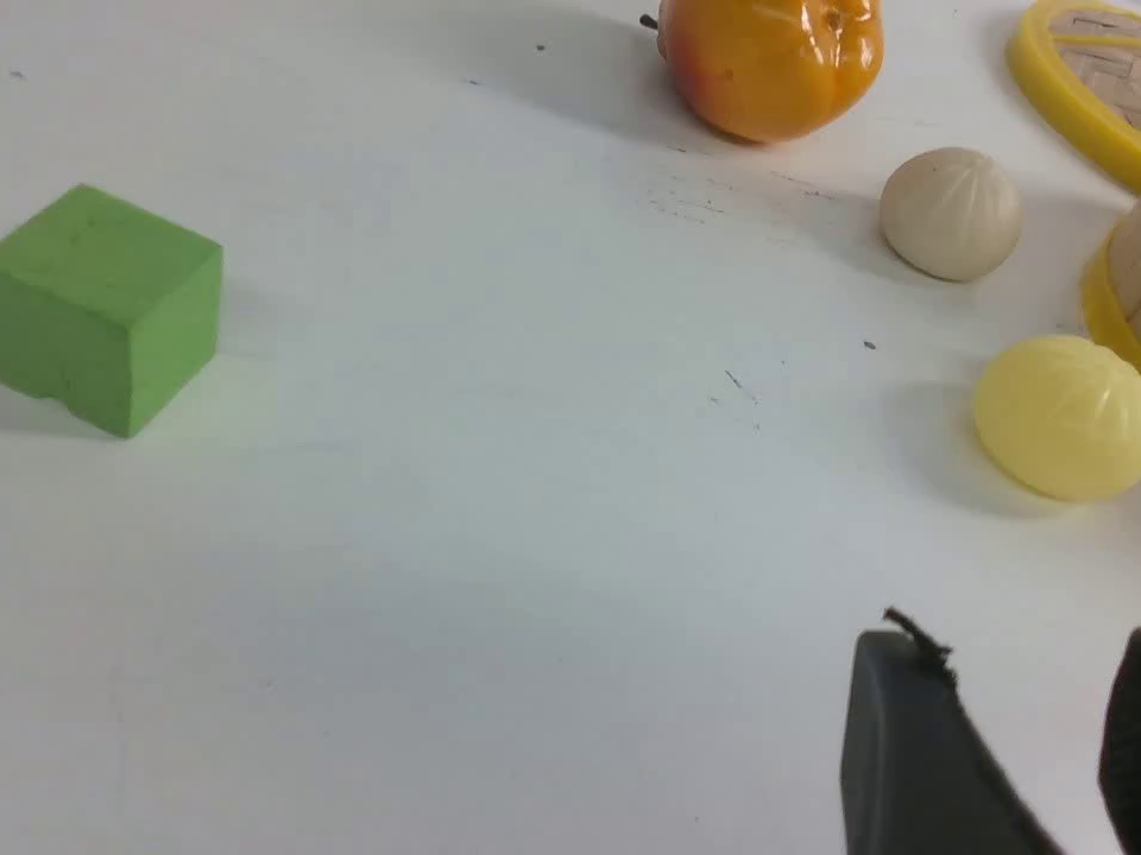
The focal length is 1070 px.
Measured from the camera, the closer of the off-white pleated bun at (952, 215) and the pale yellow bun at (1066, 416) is the pale yellow bun.
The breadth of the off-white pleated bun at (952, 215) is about 5 centimeters.
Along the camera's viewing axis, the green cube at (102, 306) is 22 centimeters out.
